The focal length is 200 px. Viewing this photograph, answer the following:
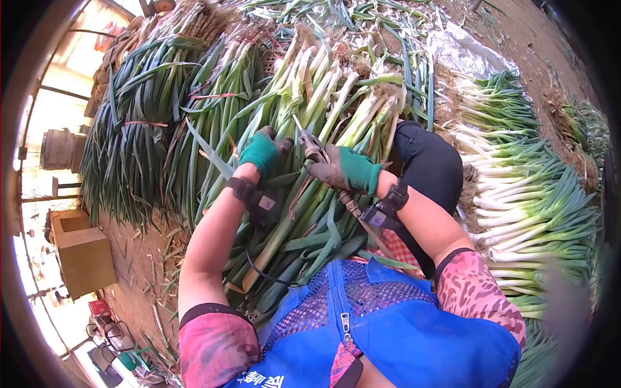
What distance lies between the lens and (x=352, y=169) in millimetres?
333

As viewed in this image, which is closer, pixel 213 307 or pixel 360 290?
pixel 213 307

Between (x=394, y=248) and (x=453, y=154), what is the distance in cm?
25.4

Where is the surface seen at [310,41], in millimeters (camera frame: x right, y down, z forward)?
(-14, -561, 545)

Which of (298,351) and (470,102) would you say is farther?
(470,102)

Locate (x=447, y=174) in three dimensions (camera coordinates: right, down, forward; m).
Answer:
(0.273, -0.051, 0.340)

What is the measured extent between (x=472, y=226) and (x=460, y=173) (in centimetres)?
27.8

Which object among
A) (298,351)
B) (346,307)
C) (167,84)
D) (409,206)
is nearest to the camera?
(298,351)

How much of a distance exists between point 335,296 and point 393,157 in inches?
19.75

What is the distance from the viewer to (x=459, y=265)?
0.224 meters

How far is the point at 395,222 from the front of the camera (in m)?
0.339

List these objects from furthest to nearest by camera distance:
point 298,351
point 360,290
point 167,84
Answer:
point 167,84 → point 360,290 → point 298,351

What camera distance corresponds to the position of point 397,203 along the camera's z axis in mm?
310

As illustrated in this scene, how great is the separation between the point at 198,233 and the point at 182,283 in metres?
0.086

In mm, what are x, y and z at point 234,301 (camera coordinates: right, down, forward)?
(-162, 209, 342)

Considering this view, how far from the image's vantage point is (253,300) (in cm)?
34.2

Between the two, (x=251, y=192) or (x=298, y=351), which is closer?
(x=298, y=351)

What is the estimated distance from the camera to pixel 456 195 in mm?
364

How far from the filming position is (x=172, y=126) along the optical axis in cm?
51.3

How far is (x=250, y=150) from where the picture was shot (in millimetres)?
352

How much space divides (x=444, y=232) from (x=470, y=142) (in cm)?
57.3

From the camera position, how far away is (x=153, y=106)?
42.5 cm

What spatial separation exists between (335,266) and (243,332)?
203 millimetres
